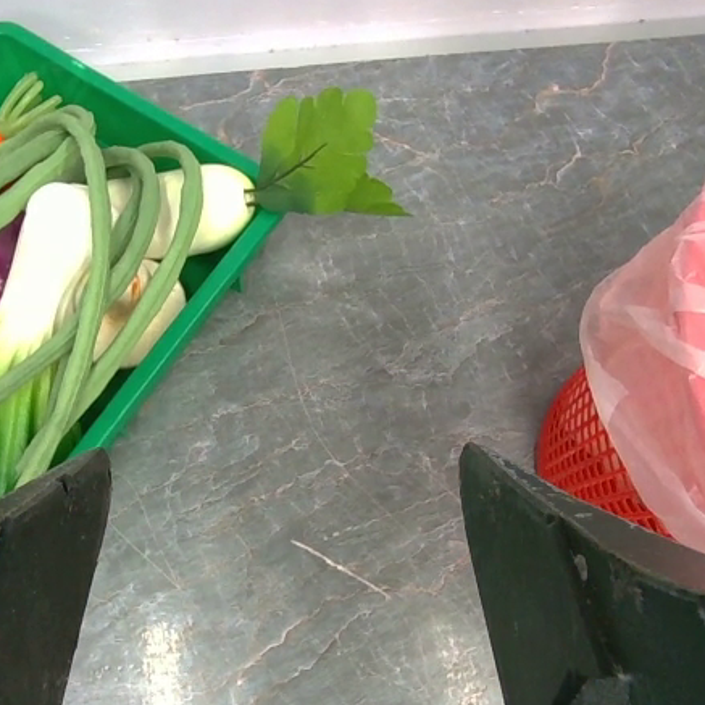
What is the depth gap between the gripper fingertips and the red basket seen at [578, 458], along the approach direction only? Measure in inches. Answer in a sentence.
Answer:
Along the tool axis, the red basket seen at [578, 458] sits beyond the tool tip by 4.2 inches.
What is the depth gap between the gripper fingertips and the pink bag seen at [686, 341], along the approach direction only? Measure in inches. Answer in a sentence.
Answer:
Along the tool axis, the pink bag seen at [686, 341] sits beyond the tool tip by 2.5 inches.
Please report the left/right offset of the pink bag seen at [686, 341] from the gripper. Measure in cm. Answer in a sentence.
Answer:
Measured left/right from the fingertips, the pink bag seen at [686, 341] sits 13.4 centimetres right.
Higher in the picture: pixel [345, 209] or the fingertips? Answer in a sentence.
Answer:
In the picture, pixel [345, 209] appears higher than the fingertips.
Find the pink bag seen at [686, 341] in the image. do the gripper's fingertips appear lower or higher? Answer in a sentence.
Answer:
The gripper's fingertips are lower in the image.
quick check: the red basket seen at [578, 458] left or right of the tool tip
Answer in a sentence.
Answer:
Aligning the TCP with the red basket seen at [578, 458] requires a shift to the right.
